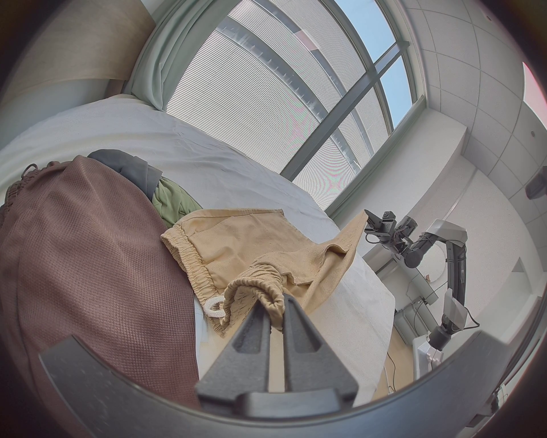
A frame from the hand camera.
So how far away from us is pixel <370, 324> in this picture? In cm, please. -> 39
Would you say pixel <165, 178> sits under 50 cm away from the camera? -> yes
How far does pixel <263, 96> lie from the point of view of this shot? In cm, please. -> 96
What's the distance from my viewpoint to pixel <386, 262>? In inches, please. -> 79
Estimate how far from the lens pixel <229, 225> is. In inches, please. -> 12
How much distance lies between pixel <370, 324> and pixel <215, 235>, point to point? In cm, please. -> 58
